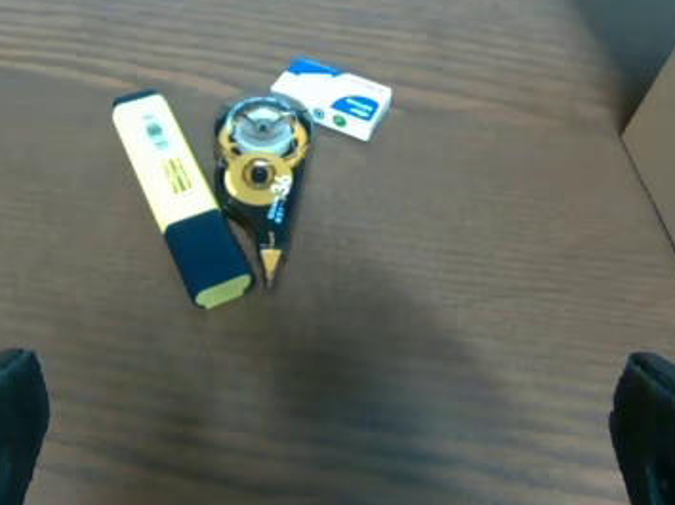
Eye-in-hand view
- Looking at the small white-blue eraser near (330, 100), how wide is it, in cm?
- 3.0 centimetres
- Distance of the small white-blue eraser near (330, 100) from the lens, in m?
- 0.301 metres
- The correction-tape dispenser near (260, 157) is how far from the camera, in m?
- 0.273 metres
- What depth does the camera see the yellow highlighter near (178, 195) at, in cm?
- 25.4 centimetres
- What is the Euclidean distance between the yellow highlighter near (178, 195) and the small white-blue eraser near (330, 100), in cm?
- 9.0 centimetres
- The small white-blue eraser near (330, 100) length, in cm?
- 5.5 centimetres
